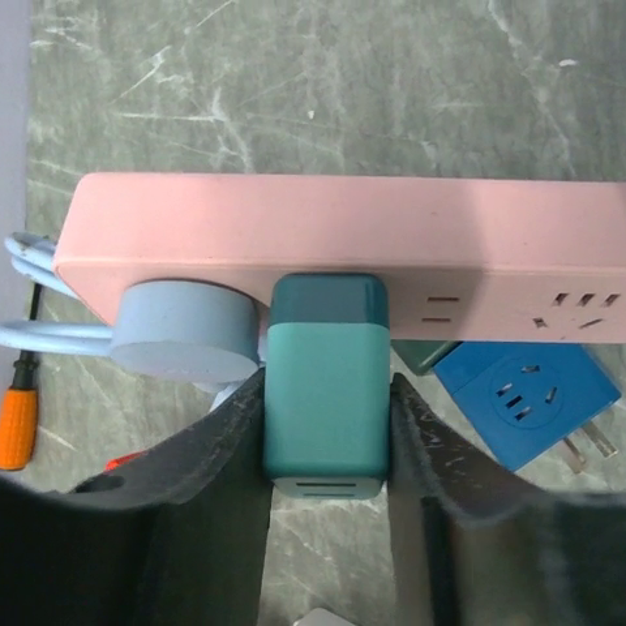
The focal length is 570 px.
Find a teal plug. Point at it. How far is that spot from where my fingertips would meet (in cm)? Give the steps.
Where the fingertips would meet: at (334, 382), depth ≈ 14.9 cm
Teal plug: at (325, 455), depth ≈ 11.4 cm
Ahead = object depth − fingertip depth = 11.4 − 14.9 = -3.5 cm
Right of the fingertips ≈ 0.0 cm
Down from the fingertips ≈ 1.1 cm
Straight-line distance = √(ahead² + right² + down²) = √((-3.5)² + 0.0² + 1.1²) = 3.7 cm
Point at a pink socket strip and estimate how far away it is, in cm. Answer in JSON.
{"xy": [510, 260], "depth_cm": 12.7}
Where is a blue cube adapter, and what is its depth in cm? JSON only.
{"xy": [530, 390], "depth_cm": 24.2}
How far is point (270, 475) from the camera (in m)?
0.115
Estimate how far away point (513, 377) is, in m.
0.246
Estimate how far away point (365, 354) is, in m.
0.121
